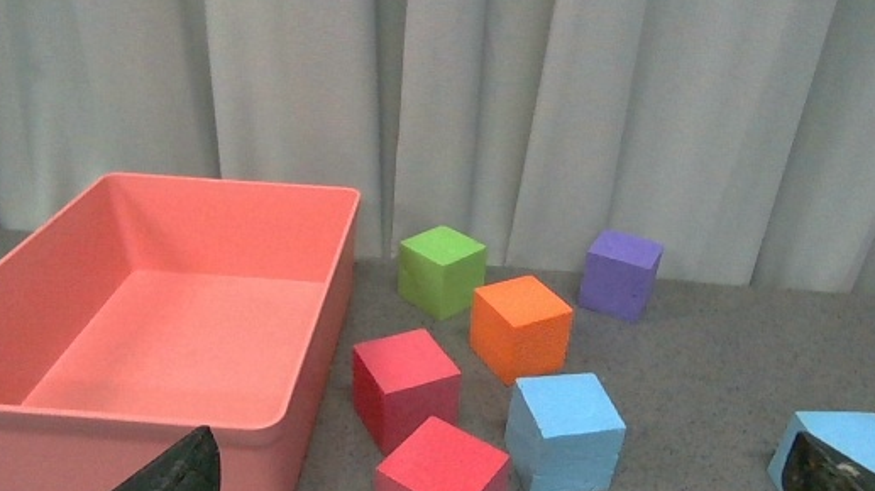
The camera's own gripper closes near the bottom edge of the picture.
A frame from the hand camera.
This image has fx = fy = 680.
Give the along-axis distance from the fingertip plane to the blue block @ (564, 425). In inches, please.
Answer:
11 in.
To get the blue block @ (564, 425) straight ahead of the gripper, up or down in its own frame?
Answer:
Down.
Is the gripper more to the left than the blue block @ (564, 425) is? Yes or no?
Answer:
Yes.
